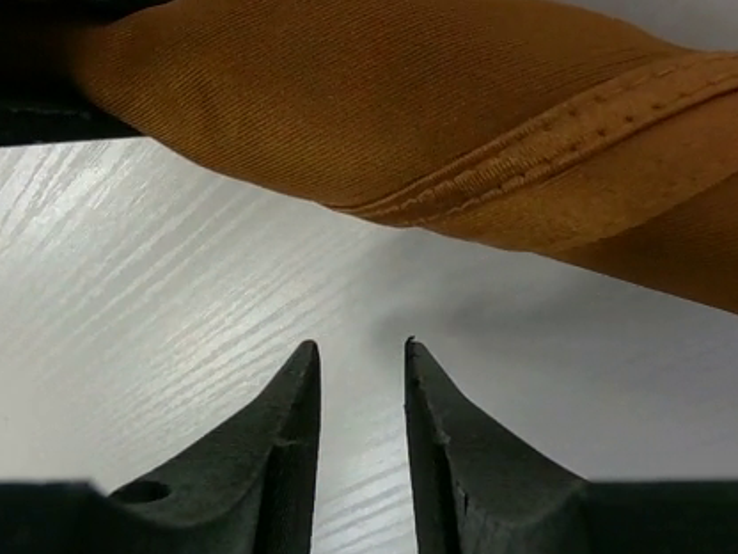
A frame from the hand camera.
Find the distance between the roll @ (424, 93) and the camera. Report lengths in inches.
4.2 inches
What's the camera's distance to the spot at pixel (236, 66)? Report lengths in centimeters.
11.4 centimeters
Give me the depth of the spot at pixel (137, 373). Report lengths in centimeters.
20.8 centimeters
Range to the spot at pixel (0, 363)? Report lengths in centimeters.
23.4 centimeters
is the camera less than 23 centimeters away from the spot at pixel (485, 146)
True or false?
True
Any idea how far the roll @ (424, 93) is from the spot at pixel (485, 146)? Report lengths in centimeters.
1.3 centimeters
